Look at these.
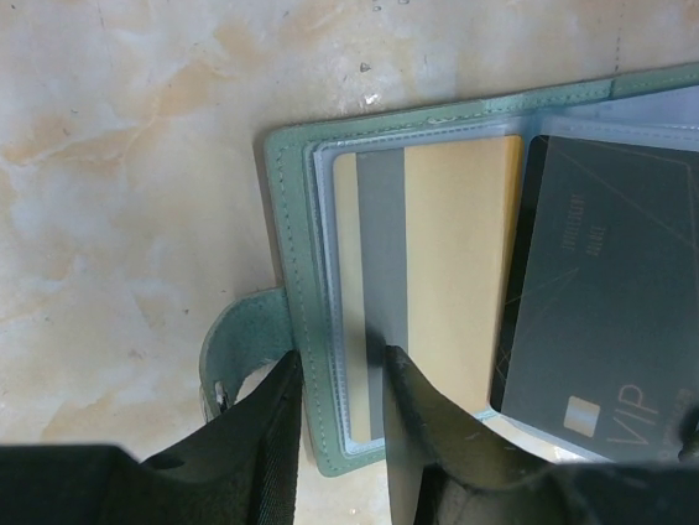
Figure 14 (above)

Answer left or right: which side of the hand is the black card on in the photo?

Right

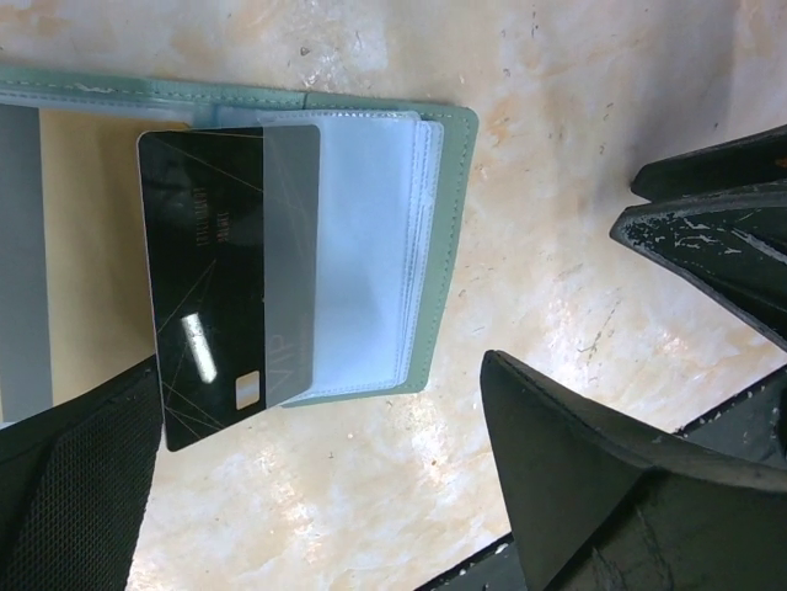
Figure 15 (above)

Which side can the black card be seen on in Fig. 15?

Left

